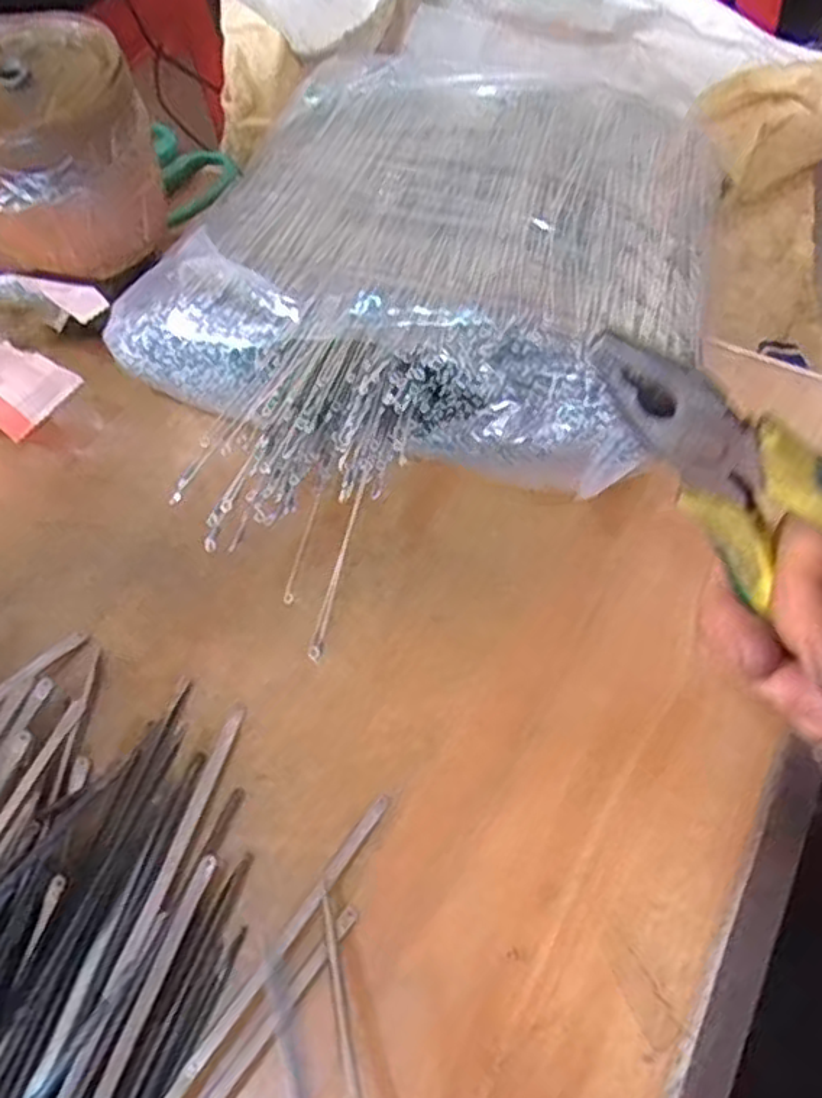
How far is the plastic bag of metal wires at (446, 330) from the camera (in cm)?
36.2
